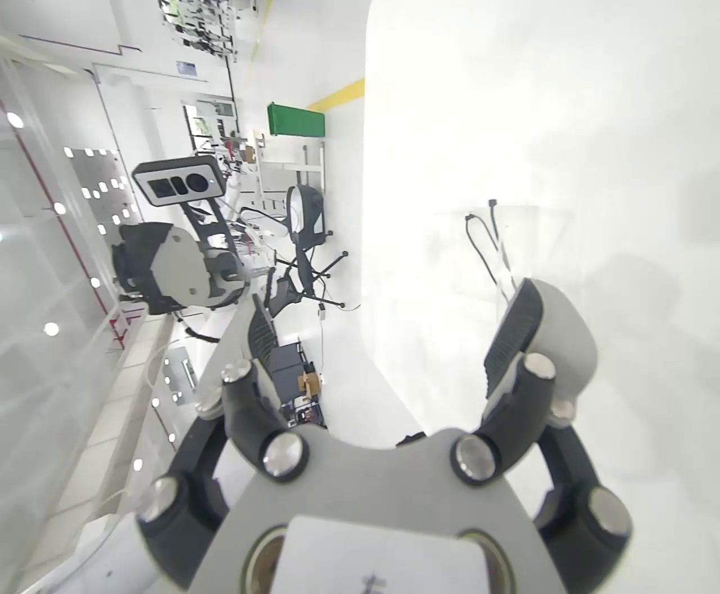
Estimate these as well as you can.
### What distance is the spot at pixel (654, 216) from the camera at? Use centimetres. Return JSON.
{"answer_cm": 13.7}

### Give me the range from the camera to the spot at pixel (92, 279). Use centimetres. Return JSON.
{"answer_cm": 523.7}

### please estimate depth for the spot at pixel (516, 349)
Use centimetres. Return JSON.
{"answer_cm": 8.0}

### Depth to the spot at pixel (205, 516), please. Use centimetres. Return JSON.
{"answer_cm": 6.0}

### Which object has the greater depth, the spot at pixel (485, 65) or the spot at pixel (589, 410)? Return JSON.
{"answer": "spot at pixel (485, 65)"}

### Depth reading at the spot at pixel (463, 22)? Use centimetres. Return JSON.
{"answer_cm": 22.3}

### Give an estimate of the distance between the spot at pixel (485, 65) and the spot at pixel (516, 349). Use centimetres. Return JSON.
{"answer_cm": 24.4}

